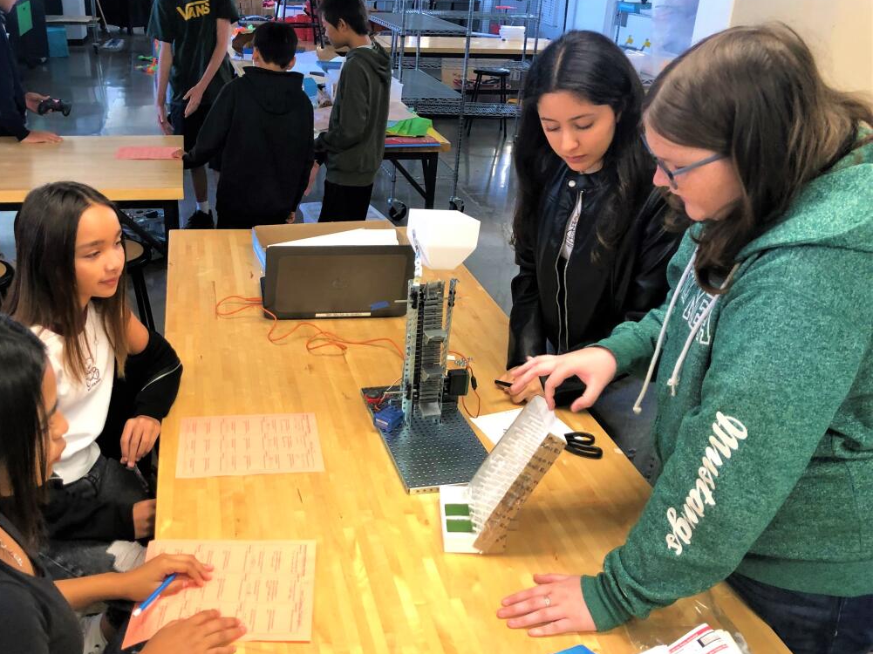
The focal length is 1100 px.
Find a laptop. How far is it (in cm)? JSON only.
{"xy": [337, 281], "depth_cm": 227.3}
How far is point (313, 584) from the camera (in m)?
1.626
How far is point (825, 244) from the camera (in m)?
1.350
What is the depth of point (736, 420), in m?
1.369
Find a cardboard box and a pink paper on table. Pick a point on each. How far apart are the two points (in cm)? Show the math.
Cardboard box: pixel (310, 230), depth ~ 251.4 cm
Pink paper on table: pixel (241, 587), depth ~ 162.7 cm
Gap in the image plane ~ 61.6 cm
Depth gap = 251.4 - 162.7 = 88.7 cm
Straight-line distance = sqrt(gap in the image plane**2 + depth gap**2) = sqrt(61.6**2 + 88.7**2) = 108.0 cm
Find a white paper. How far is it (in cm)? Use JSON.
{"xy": [350, 239], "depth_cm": 238.7}
